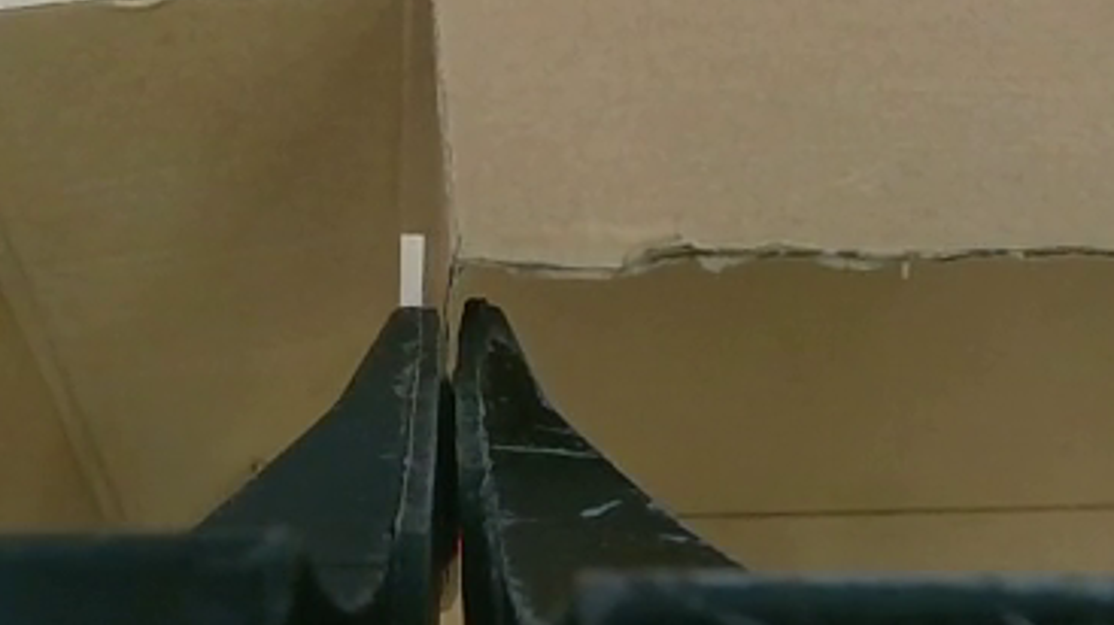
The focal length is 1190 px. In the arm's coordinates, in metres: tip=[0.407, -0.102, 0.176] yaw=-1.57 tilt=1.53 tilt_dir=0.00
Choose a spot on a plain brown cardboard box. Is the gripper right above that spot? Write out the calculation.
Plain brown cardboard box: pixel (47, 295)
Where the gripper would land: (450, 336)
Offset right in the picture ≈ -0.069 m
Offset up in the picture ≈ 0.034 m
Picture right, in the arm's axes = (cos(yaw), sin(yaw)) = (cos(-1.57), sin(-1.57)) = (0.001, -1.000)
Picture up, in the arm's axes = (-sin(yaw), cos(yaw)) = (1.000, 0.001)
Move = offset right · picture right + offset up · picture up = -0.069 · (0.001, -1.000) + 0.034 · (1.000, 0.001) = (0.034, 0.069) m
Goal = tip + move = (0.407, -0.102) + (0.034, 0.069) = (0.441, -0.033) m
Distance to move = √(0.034² + 0.069²) = 0.077 m
Lined up (within 0.02 m)? 0.077 ≥ 0.02, so no
